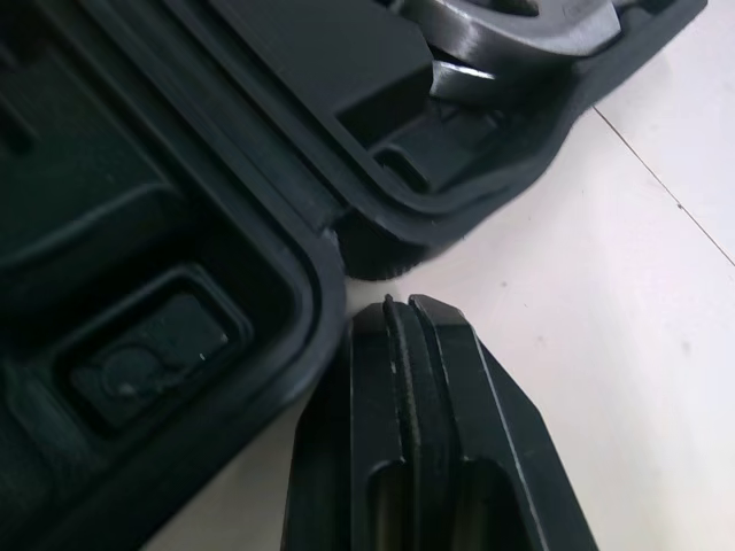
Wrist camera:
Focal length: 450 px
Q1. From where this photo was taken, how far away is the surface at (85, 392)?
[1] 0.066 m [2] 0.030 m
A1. 1

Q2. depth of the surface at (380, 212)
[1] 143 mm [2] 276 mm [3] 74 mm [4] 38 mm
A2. 3

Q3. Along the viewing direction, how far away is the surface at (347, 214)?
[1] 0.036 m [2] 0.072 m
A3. 2

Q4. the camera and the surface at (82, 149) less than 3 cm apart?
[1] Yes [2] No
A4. 2

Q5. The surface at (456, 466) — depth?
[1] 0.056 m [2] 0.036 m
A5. 1

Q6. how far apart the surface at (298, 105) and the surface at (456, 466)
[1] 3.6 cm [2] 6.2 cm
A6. 2

